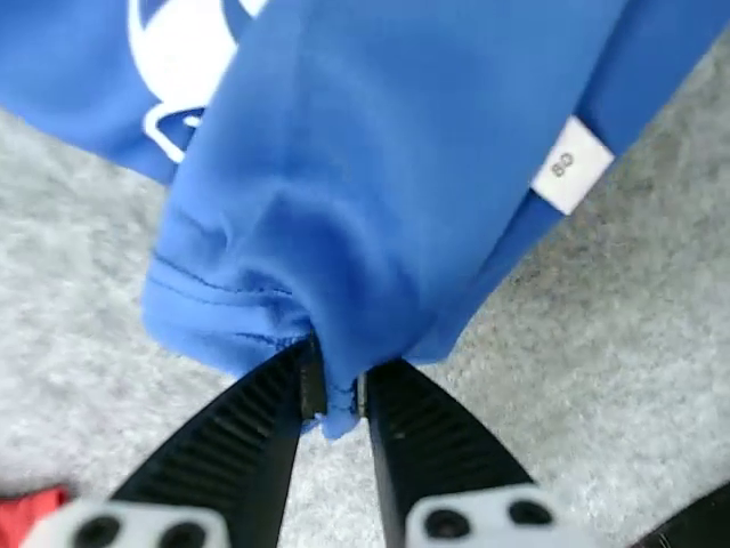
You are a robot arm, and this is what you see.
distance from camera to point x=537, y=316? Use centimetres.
17cm.
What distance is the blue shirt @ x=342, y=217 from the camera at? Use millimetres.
Close to 128mm.
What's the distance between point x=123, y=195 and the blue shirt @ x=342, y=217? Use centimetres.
Best guess: 7cm.
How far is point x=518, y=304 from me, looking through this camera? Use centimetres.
Close to 17cm.
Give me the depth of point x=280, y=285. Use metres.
0.13m from the camera.
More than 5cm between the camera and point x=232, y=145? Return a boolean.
True
